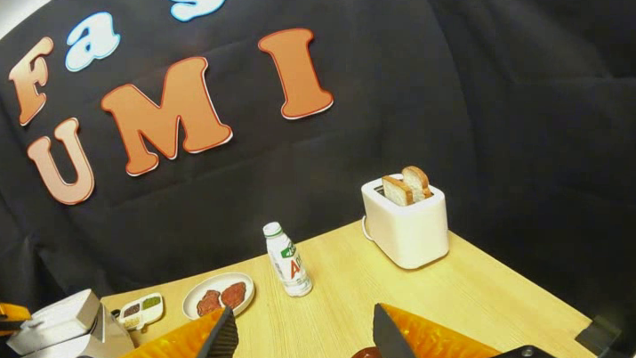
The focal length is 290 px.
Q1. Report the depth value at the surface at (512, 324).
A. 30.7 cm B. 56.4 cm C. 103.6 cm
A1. A

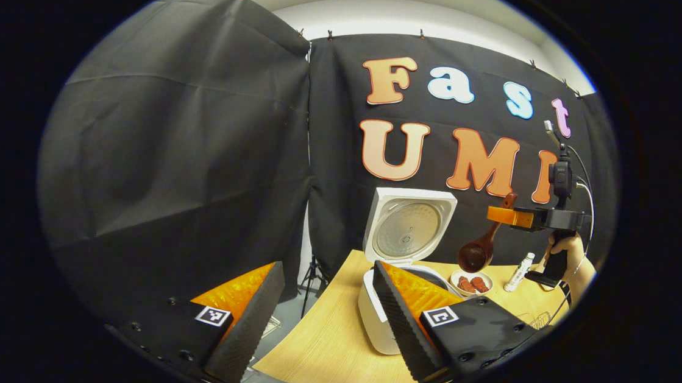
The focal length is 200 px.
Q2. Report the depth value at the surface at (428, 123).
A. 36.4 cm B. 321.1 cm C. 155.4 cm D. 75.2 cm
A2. D

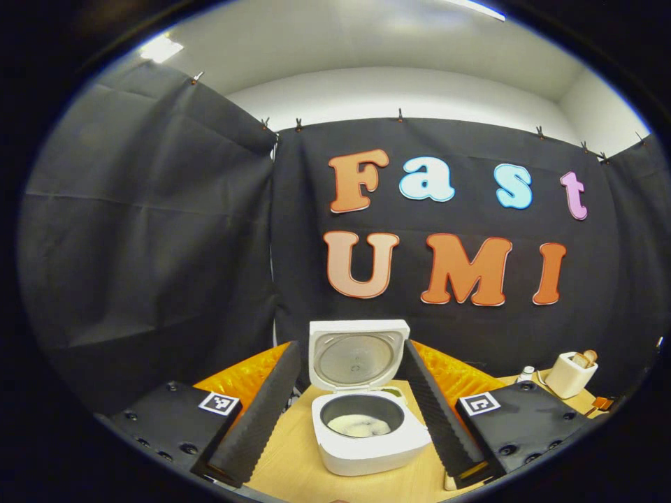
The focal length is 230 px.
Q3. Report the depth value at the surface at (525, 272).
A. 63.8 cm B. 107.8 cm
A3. A

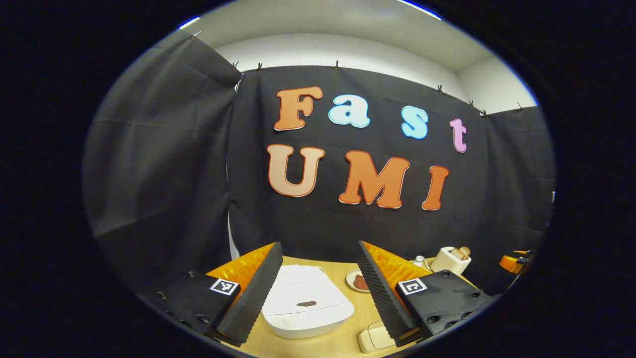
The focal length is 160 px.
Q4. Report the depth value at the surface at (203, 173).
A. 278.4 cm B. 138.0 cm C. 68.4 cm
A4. C

